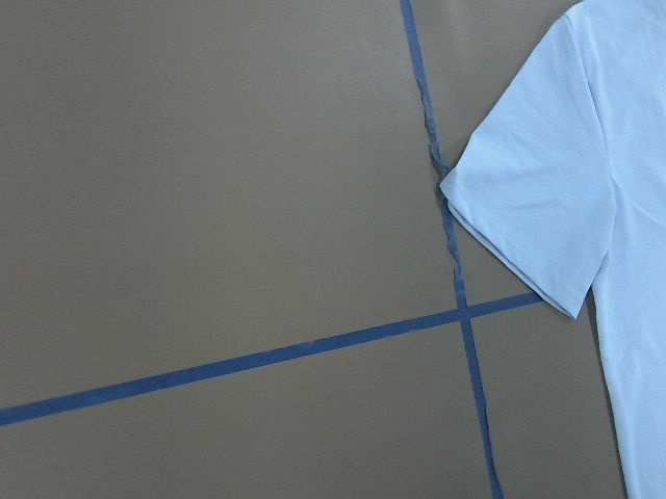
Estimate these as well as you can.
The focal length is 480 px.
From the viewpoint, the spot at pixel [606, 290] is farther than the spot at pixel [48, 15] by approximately 113 millimetres.
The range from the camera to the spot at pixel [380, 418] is 375 millimetres.
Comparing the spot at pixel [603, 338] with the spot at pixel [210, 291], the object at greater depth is the spot at pixel [603, 338].
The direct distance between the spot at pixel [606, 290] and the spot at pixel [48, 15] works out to 512 millimetres.
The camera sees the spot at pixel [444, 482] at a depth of 384 millimetres.
